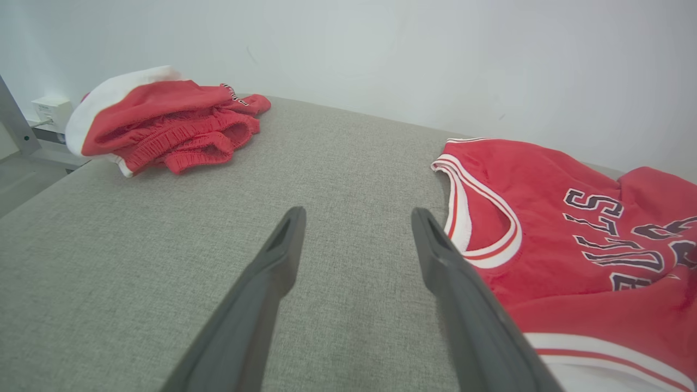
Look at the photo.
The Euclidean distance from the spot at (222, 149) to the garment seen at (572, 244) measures 33 cm.
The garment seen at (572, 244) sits 23 cm from the camera.
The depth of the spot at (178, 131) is 24 cm.
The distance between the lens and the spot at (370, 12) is 50 cm.
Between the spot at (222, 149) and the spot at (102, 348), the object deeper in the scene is the spot at (222, 149).
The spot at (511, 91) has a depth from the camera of 55 cm.
